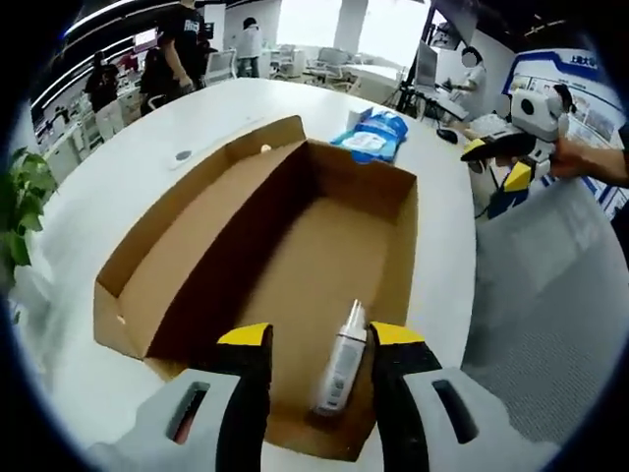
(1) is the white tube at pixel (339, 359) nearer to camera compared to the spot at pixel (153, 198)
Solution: Yes.
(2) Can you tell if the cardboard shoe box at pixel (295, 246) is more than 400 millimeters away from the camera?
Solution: No.
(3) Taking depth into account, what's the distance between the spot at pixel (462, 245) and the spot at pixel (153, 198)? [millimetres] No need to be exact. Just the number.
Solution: 543
